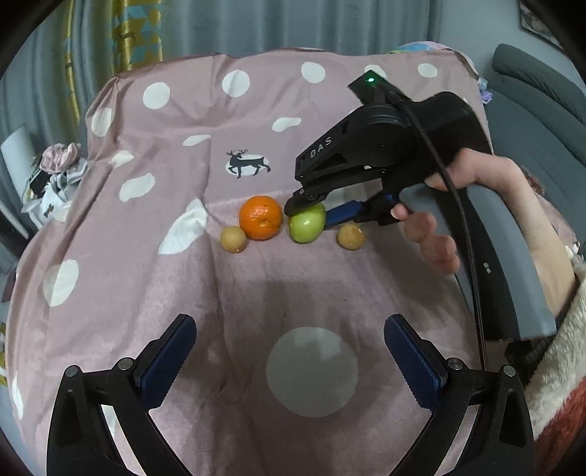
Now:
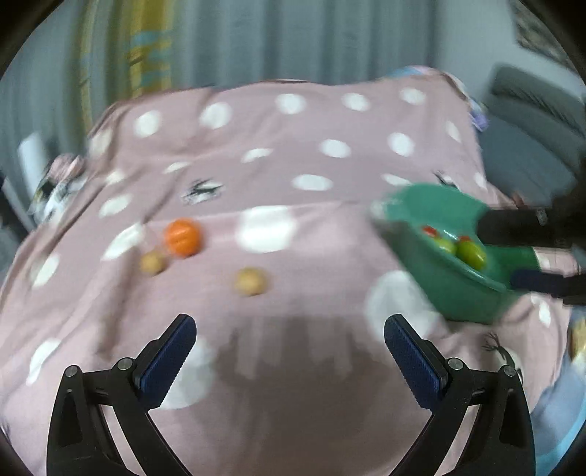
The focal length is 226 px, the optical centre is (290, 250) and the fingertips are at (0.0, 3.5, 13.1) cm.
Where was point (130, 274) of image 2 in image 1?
[212, 263]
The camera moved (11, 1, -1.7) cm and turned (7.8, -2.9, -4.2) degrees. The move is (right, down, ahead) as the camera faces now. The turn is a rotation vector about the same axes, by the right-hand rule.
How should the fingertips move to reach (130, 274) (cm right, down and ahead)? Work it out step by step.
Match in image 1: (212, 263)
Lens distortion: too large to triangulate
Depth ~ 19.5 cm
Right of the camera ~ -16.9 cm
Down from the camera ~ 2.5 cm
Offset = (right, down, depth) - fingertips = (-16.9, 2.5, 19.5) - (0.0, 3.5, 13.1) = (-16.9, -1.0, 6.4) cm
Would closing now pinch that exact spot? no
